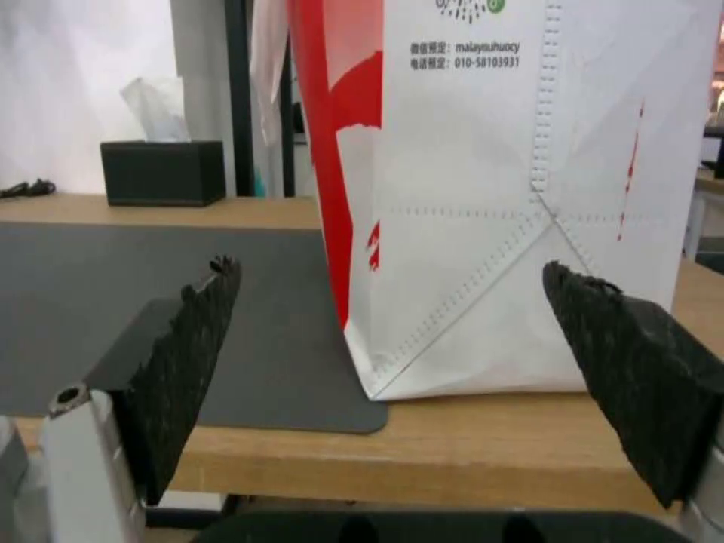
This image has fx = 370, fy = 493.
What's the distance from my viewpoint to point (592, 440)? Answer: Roughly 22.5 cm
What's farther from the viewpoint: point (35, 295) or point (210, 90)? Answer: Point (210, 90)
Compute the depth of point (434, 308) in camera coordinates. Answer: Roughly 22.7 cm
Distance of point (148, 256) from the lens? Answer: Roughly 48.4 cm
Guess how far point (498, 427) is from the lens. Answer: Roughly 23.3 cm
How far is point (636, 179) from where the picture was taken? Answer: Roughly 21.6 cm
